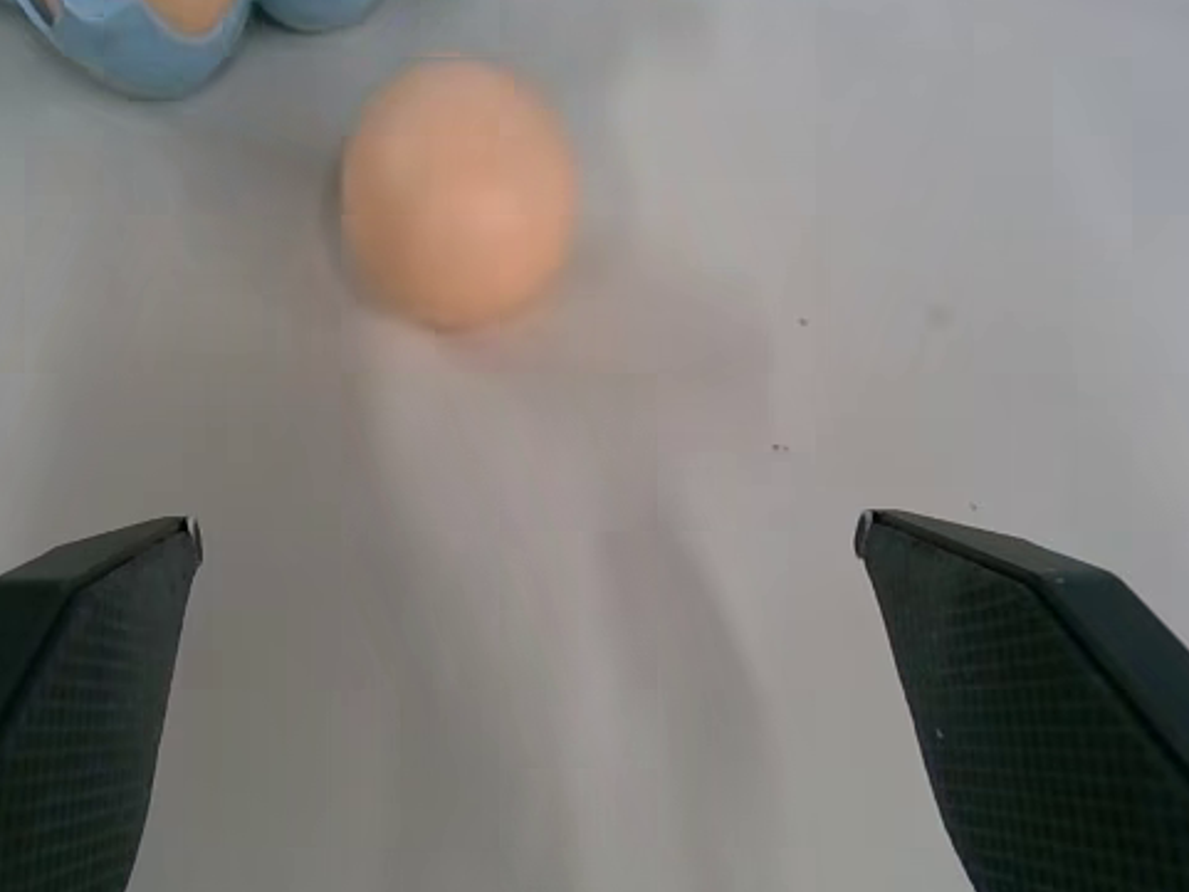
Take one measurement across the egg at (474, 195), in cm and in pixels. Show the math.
Actual span: about 4.3 cm
Opposite edges: (342, 195), (577, 195)
Span in pixels = 577 - 342 = 235 px
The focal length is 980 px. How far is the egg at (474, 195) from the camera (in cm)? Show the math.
Distance from the camera = focal length * actual span / span in pixels = 980 * 4.3 / 235 = 17.9 cm
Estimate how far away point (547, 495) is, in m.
0.164
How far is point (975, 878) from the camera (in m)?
0.082
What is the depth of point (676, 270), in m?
0.201
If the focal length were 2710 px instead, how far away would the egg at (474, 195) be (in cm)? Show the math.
Distance from the camera = focal length * actual span / span in pixels = 2710 * 4.3 / 235 = 49.6 cm
